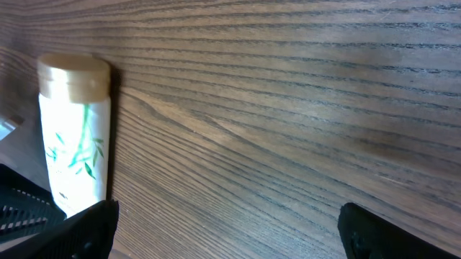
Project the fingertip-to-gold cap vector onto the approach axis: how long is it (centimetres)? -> 9.8 cm
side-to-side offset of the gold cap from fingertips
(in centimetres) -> 11.4 cm left
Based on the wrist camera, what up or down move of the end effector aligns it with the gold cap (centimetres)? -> 3.5 cm up
